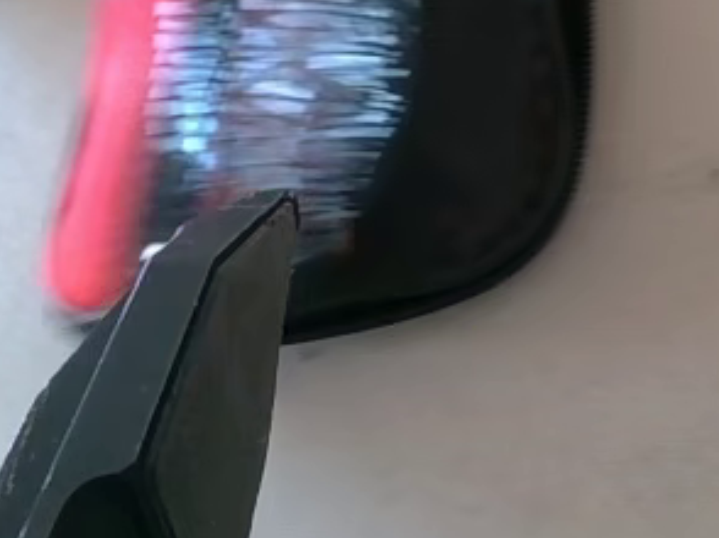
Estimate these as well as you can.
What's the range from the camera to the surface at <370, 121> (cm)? ~18.8 cm
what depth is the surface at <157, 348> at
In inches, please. ~3.7 in
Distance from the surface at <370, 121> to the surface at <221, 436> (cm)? ~10.0 cm
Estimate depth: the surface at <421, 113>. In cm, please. ~19.9 cm
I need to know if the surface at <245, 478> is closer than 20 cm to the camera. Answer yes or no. Yes
